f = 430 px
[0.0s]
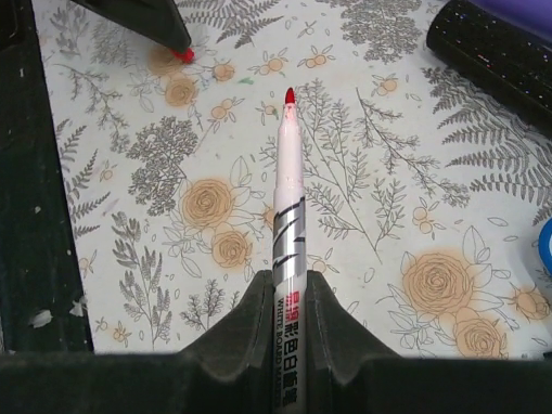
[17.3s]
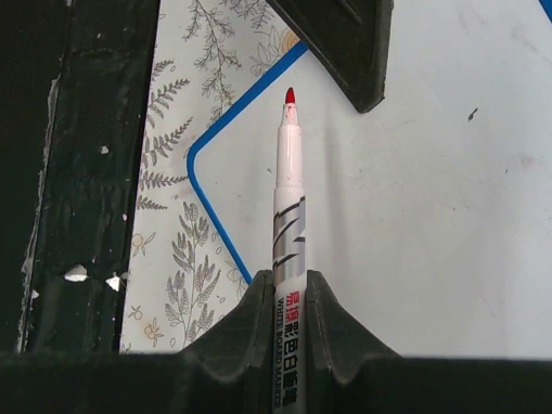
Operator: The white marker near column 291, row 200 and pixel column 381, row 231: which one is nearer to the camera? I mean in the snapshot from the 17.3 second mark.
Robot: The white marker near column 291, row 200
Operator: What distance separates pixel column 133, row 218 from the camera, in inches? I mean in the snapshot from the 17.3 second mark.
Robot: 12 in
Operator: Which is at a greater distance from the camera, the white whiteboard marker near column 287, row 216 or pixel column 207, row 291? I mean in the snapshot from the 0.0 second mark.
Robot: Pixel column 207, row 291
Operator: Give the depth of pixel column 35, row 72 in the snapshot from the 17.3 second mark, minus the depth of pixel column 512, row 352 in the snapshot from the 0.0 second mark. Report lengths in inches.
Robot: 3 in
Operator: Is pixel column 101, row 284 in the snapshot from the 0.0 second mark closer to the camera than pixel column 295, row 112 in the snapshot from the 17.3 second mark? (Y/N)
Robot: N
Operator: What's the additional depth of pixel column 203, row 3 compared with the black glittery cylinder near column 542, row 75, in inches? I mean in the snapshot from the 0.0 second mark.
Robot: 5 in
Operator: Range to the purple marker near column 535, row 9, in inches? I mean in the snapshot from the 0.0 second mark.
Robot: 11 in
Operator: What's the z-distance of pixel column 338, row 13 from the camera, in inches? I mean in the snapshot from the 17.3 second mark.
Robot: 7 in
